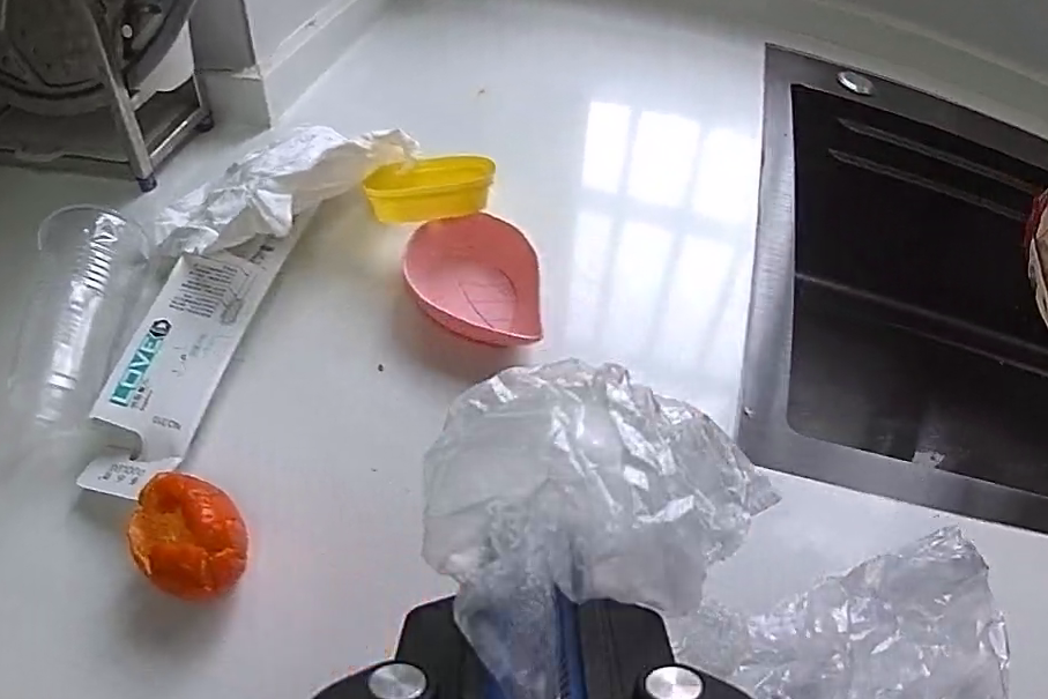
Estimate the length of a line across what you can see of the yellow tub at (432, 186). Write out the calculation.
True size: about 6.6 cm
Edge pixels: (365, 198), (494, 176)
Size in the image = sqrt((494 - 365)^2 + (198 - 176)^2) = 131 px
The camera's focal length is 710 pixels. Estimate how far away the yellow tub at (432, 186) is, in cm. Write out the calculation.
Depth = focal length * true size / size in the image = 710 * 6.6 / 131 = 35.8 cm
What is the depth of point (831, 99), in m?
0.519
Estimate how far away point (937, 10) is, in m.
0.521
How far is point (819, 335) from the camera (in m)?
0.619
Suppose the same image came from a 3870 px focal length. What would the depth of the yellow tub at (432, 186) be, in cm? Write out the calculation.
Depth = focal length * true size / size in the image = 3870 * 6.6 / 131 = 195.0 cm
